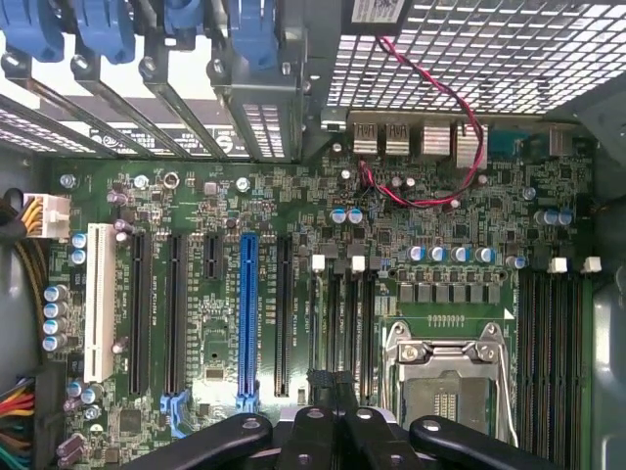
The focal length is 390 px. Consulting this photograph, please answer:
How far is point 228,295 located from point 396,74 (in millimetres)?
146

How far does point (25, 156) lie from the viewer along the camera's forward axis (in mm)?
209

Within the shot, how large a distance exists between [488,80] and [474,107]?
0.033 metres

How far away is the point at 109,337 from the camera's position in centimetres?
21.5

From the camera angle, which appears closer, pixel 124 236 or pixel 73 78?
pixel 73 78

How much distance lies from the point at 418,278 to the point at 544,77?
12.0 centimetres

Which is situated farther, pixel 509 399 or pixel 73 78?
pixel 509 399

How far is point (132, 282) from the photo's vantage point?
217 mm

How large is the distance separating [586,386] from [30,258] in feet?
1.087

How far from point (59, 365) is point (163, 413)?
0.209ft

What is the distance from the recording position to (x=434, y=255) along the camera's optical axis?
0.723 feet

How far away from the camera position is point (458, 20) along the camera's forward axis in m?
0.114

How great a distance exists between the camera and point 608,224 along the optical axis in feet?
0.726

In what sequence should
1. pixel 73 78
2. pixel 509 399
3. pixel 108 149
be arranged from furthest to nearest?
pixel 509 399
pixel 108 149
pixel 73 78

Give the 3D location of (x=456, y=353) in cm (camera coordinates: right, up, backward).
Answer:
(8.3, -6.6, -22.2)

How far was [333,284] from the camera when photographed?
0.734 feet

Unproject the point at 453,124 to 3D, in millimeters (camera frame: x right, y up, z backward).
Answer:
(75, 61, -203)

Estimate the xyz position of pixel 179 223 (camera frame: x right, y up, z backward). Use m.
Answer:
(-0.077, 0.009, -0.224)

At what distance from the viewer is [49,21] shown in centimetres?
10.5

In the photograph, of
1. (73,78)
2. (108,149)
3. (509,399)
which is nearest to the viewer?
(73,78)

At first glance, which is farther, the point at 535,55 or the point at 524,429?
the point at 524,429

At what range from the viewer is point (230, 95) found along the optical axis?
124mm

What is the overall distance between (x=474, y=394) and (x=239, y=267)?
0.517ft
